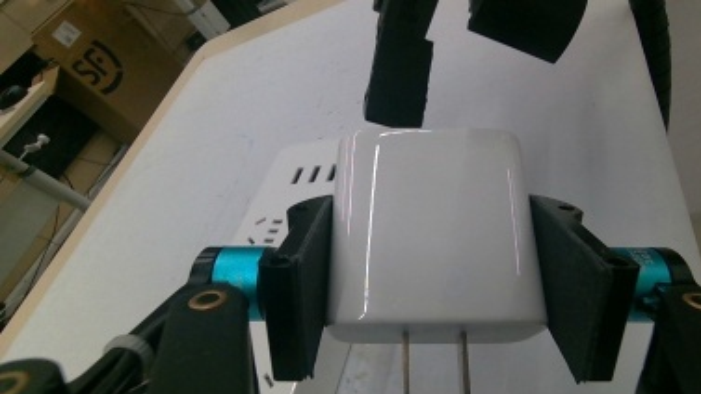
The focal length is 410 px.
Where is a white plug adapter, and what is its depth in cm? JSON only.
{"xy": [436, 264], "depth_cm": 7.9}
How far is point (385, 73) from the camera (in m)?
0.155
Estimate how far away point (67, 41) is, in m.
1.945
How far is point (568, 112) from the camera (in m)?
0.228
